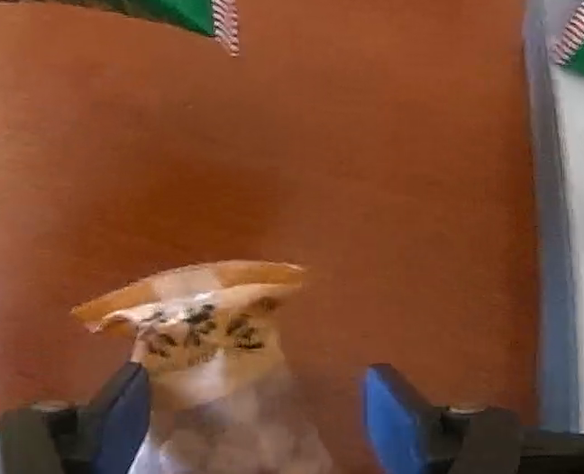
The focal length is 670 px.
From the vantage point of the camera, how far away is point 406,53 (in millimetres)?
330

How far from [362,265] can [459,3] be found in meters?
0.206

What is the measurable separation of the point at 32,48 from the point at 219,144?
0.147 meters

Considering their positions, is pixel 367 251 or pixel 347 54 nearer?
pixel 367 251

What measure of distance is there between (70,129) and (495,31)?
0.229 m

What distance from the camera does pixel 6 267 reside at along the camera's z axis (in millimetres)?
245

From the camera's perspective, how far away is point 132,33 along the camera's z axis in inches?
13.70

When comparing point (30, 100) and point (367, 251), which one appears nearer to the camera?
point (367, 251)

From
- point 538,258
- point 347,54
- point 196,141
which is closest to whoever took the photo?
point 538,258

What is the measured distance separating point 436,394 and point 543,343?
3.9cm

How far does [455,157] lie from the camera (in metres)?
0.277

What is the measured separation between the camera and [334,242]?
0.245 m

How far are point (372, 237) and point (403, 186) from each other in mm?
31

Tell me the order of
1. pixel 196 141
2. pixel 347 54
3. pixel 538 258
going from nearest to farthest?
pixel 538 258, pixel 196 141, pixel 347 54

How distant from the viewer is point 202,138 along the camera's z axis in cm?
28.7

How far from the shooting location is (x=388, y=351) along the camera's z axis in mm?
214

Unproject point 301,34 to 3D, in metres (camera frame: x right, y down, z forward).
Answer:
(0.006, -0.107, 0.343)

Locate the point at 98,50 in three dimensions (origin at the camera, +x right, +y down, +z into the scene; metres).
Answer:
(-0.103, -0.100, 0.338)

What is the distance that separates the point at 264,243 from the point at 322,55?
129 mm

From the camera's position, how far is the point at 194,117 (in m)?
0.297

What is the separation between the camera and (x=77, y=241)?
252mm

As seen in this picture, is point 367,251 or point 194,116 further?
point 194,116

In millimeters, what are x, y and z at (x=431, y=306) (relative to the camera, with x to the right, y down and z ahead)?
(48, 24, 225)
